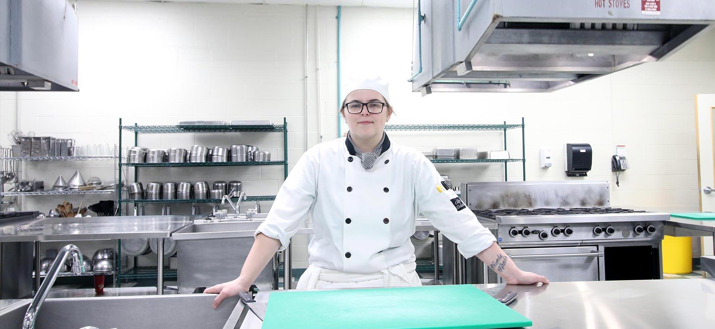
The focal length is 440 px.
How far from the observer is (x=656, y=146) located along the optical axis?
5.14 meters

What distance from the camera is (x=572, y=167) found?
494cm

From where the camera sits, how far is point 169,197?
445 centimetres

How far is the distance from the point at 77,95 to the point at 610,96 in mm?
6017

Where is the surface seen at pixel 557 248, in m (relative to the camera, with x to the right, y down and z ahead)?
(1.52, 0.64, 3.32)

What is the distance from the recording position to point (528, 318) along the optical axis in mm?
1049

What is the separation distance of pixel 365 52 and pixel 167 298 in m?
4.13

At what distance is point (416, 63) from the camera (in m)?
2.35

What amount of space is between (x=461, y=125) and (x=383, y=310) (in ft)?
13.1

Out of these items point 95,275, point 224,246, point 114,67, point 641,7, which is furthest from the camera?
point 114,67

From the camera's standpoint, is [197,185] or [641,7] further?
[197,185]

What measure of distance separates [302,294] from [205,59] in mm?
4241

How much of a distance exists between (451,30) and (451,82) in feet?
2.10

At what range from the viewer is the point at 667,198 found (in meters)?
5.13

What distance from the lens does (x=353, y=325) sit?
3.14 feet

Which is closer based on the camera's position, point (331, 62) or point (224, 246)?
point (224, 246)

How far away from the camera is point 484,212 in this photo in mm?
3736

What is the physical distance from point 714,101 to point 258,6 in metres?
5.14

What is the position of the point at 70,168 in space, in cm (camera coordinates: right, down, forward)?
(-309, 5, 471)

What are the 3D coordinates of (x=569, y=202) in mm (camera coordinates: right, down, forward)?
(1974, 351, 4074)

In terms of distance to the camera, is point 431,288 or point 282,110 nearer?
point 431,288

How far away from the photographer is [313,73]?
4.96m

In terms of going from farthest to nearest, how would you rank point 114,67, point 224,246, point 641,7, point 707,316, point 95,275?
point 114,67 → point 95,275 → point 224,246 → point 641,7 → point 707,316
